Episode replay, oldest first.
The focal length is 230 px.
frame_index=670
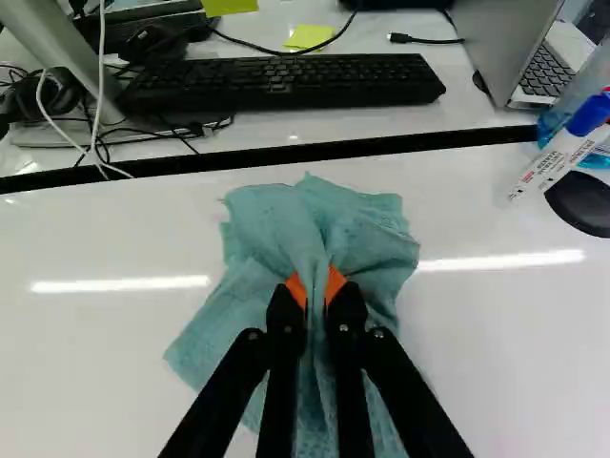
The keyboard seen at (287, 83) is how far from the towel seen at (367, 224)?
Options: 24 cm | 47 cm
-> 24 cm
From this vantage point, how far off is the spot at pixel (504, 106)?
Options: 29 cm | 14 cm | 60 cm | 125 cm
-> 29 cm
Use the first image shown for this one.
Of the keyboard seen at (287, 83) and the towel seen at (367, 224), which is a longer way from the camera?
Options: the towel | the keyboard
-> the keyboard
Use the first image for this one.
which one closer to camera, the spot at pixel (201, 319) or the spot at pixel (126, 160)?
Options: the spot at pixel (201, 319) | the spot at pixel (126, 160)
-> the spot at pixel (201, 319)
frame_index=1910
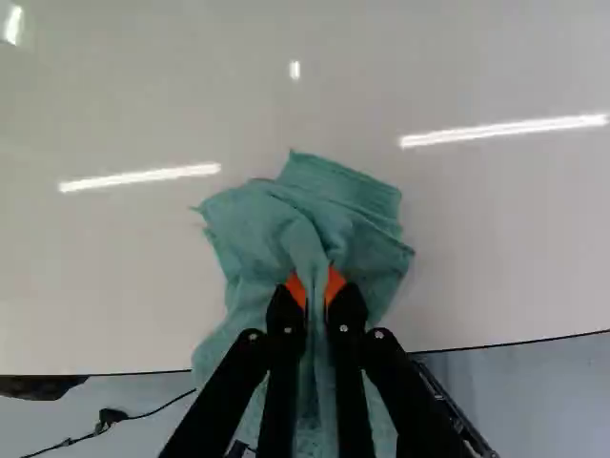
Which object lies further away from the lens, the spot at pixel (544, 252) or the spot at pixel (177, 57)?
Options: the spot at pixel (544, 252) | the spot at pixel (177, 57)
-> the spot at pixel (177, 57)
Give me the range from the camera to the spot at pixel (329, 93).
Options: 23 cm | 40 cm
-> 23 cm
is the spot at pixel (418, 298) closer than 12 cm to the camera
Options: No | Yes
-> No
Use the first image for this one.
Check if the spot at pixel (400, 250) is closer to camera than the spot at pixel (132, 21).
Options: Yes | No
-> Yes
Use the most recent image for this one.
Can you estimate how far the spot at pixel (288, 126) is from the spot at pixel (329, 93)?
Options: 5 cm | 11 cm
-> 5 cm
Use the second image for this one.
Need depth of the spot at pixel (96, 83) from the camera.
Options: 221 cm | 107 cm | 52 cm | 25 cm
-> 25 cm
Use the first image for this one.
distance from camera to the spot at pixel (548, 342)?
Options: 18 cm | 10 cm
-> 18 cm
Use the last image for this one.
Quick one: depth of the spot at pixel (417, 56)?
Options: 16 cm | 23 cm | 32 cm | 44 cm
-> 23 cm
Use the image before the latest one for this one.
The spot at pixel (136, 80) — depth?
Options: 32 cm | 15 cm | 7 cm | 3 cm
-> 32 cm
